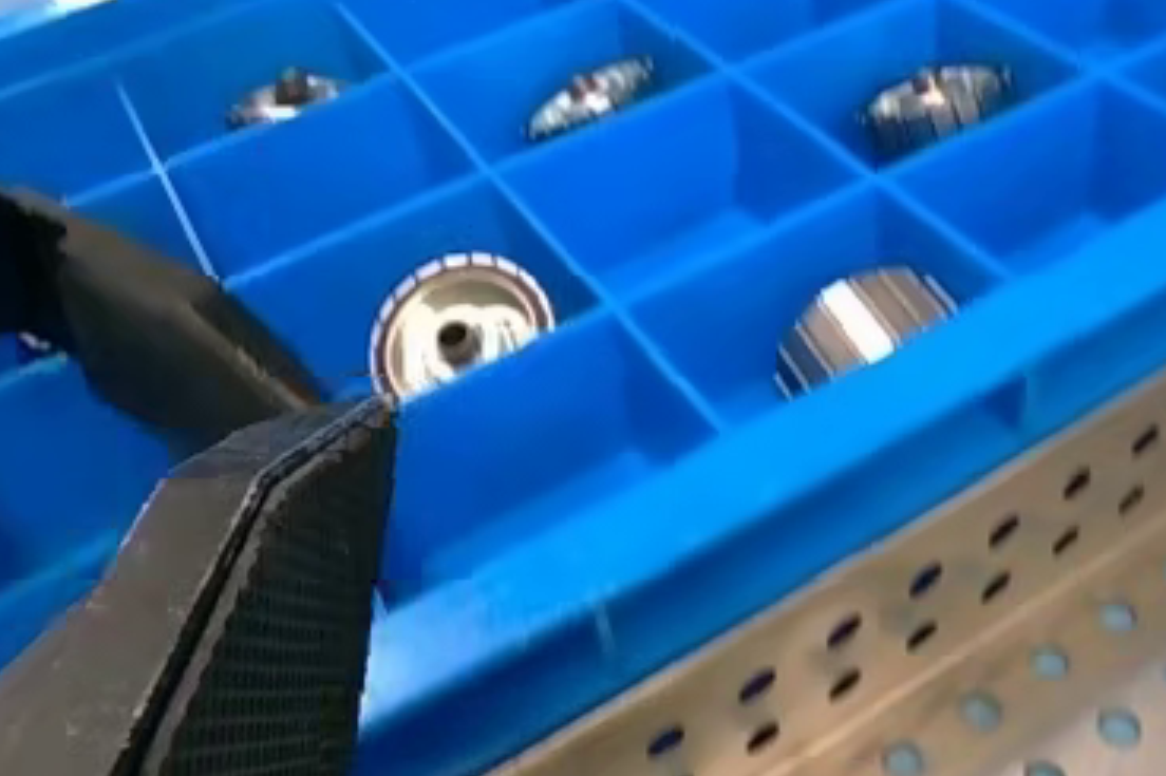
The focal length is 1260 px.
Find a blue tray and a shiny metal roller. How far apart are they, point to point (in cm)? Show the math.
Blue tray: at (565, 546), depth ≈ 15.1 cm
Shiny metal roller: at (860, 318), depth ≈ 20.5 cm
Difference across the image ≈ 5.2 cm
Depth difference = 20.5 − 15.1 = 5.4 cm
Total distance = √(difference across the image² + depth difference²) = √(5.2² + 5.4²) = 7.5 cm
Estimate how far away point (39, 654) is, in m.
0.07
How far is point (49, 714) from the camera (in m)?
0.06
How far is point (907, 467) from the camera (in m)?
0.17
